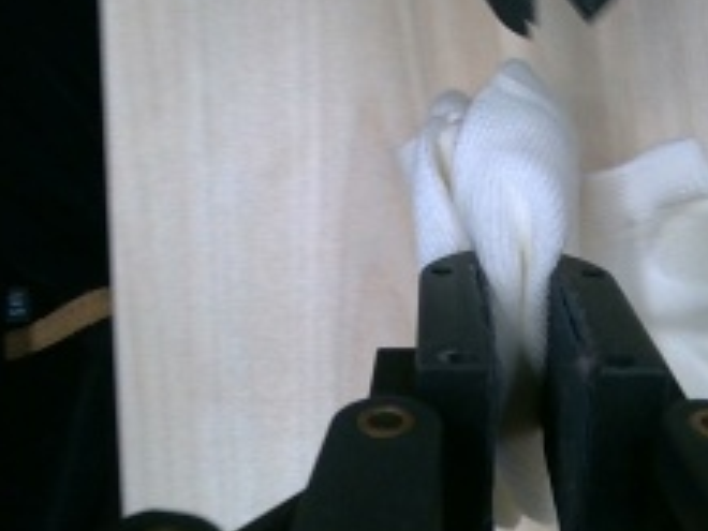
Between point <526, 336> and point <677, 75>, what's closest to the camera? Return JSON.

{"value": "point <526, 336>"}

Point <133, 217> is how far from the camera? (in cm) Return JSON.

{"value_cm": 19.2}

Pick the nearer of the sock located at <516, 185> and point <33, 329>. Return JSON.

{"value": "sock located at <516, 185>"}

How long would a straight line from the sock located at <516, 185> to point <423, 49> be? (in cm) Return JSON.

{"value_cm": 10.2}

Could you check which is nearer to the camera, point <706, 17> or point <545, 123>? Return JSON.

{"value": "point <545, 123>"}

